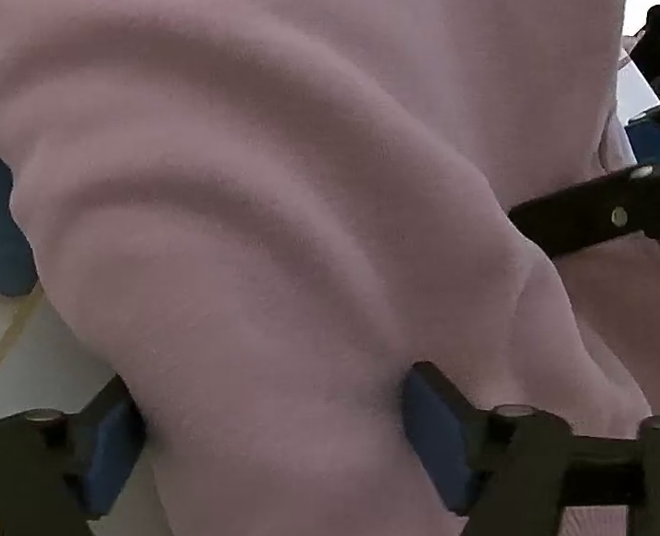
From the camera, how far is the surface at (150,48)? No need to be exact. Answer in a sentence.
Relative to the camera, the surface at (150,48) sits at a depth of 12 cm.
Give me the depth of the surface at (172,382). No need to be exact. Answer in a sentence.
The camera depth at the surface at (172,382) is 12 cm.
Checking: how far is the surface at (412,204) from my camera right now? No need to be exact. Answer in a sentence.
From the viewpoint of this photo, the surface at (412,204) is 13 cm away.
